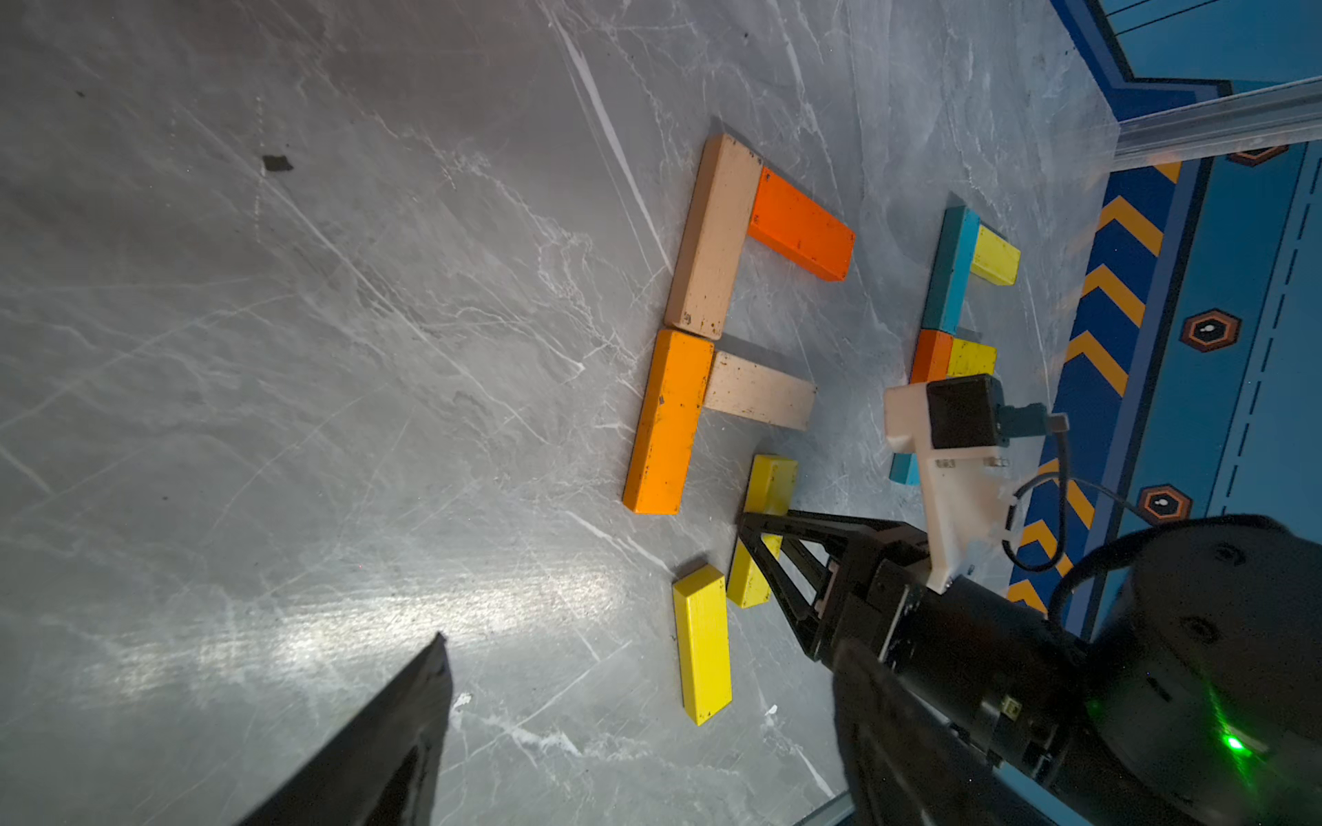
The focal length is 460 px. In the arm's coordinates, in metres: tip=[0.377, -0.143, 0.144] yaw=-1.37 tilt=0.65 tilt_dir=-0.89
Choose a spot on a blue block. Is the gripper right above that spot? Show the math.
Blue block: at (961, 225)
Where the gripper would land: (481, 484)
Gap right in the image ≈ 0.368 m
Gap up in the image ≈ 0.130 m
Image right, in the arm's axes = (cos(yaw), sin(yaw)) = (cos(-1.37), sin(-1.37)) = (0.199, -0.980)
Image up, in the arm's axes = (-sin(yaw), cos(yaw)) = (0.980, 0.199)
Move = gap right * image right + gap up * image up = 0.368 * (0.199, -0.980) + 0.130 * (0.980, 0.199) = (0.201, -0.335) m
Target = tip + move = (0.377, -0.143) + (0.201, -0.335) = (0.578, -0.478) m
Length of the move = sqrt(0.201^2 + (-0.335)^2) = 0.391 m
Lined up (within 0.02 m)? 0.391 >= 0.02, so no
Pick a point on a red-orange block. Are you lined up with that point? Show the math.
Red-orange block: at (792, 225)
Where the gripper would land: (481, 484)
Gap right in the image ≈ 0.171 m
Gap up in the image ≈ 0.112 m
Image right, in the arm's axes = (cos(yaw), sin(yaw)) = (cos(-1.37), sin(-1.37)) = (0.199, -0.980)
Image up, in the arm's axes = (-sin(yaw), cos(yaw)) = (0.980, 0.199)
Move = gap right * image right + gap up * image up = 0.171 * (0.199, -0.980) + 0.112 * (0.980, 0.199) = (0.144, -0.145) m
Target = tip + move = (0.377, -0.143) + (0.144, -0.145) = (0.521, -0.288) m
Length of the move = sqrt(0.144^2 + (-0.145)^2) = 0.204 m
Lined up (within 0.02 m)? 0.204 >= 0.02, so no
